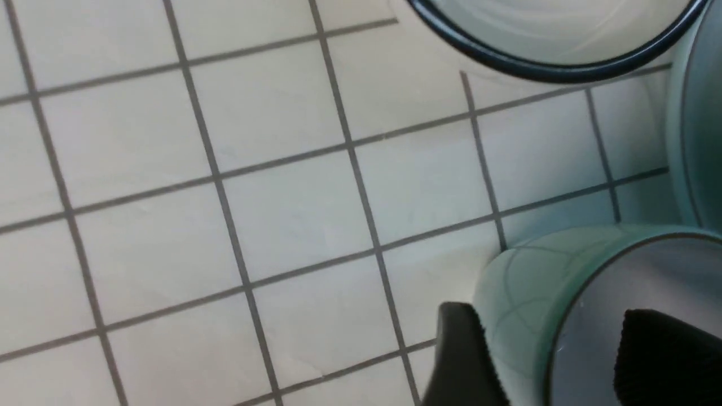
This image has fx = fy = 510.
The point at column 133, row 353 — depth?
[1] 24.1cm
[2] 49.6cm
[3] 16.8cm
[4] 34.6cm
3
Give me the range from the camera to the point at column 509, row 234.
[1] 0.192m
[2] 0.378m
1
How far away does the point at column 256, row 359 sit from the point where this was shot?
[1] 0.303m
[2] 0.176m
2
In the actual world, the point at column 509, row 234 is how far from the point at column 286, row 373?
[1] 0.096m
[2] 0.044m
1
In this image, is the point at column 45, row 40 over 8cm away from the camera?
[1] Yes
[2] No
1
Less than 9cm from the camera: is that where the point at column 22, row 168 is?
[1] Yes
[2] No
2
